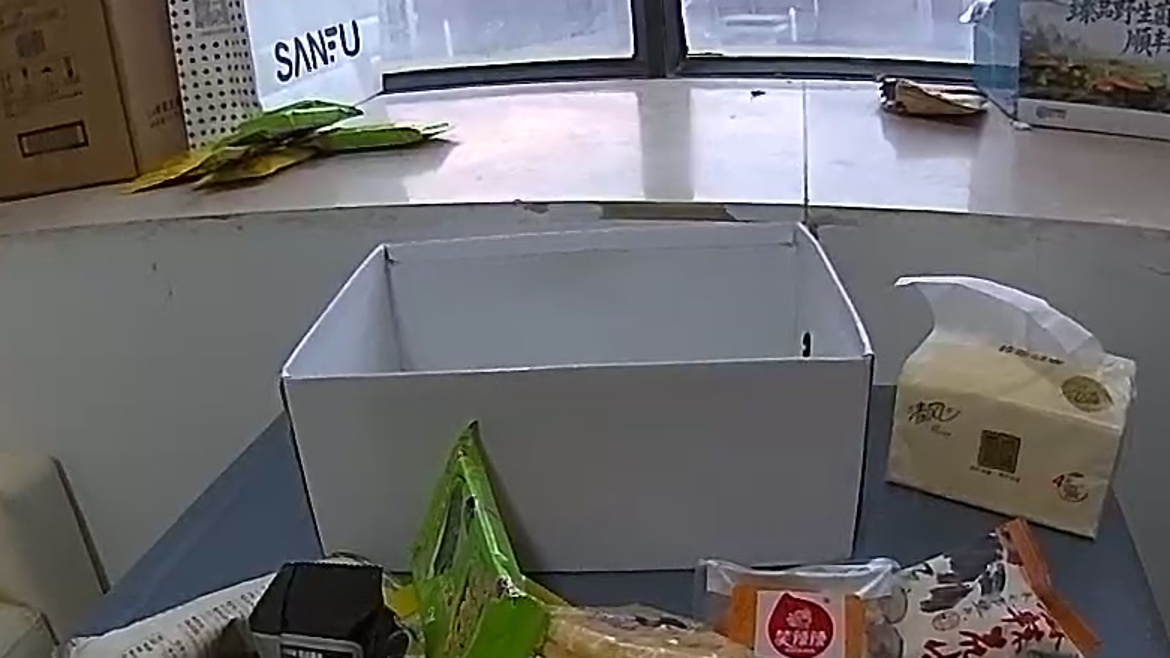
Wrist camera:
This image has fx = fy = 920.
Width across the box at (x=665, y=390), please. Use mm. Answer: 281 mm
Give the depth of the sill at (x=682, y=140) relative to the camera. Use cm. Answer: 76.5 cm
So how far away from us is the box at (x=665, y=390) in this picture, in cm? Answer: 41.8 cm
